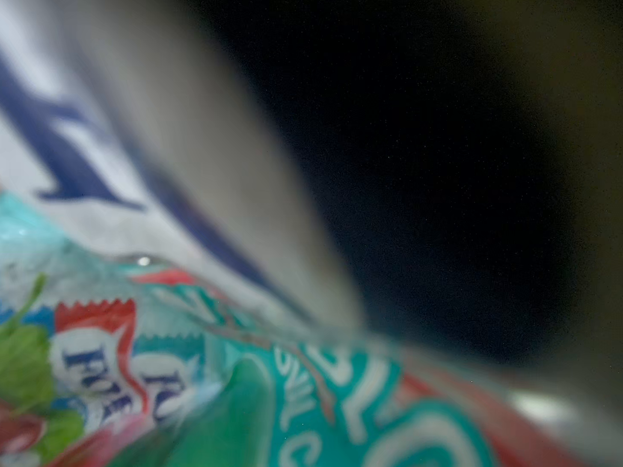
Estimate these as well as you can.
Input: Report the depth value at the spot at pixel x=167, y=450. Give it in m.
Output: 0.072 m
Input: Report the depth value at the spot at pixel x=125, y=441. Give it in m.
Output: 0.068 m
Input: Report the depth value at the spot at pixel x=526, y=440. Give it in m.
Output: 0.114 m
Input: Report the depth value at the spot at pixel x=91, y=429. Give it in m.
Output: 0.069 m
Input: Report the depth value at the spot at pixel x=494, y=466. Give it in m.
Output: 0.067 m
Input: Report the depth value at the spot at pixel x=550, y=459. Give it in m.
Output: 0.113 m
